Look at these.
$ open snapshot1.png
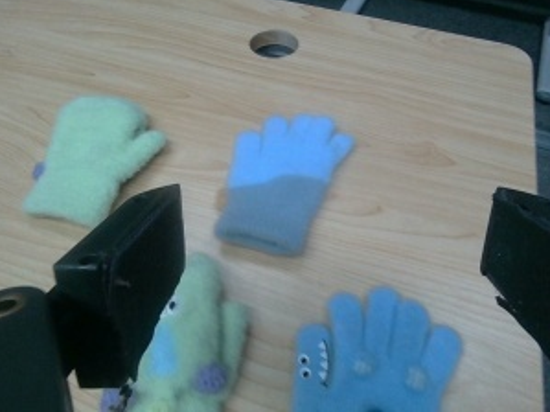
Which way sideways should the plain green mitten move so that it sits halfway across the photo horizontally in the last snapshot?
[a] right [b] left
[a]
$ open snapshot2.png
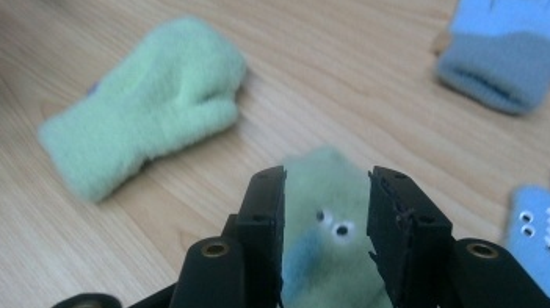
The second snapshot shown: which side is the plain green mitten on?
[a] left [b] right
[a]
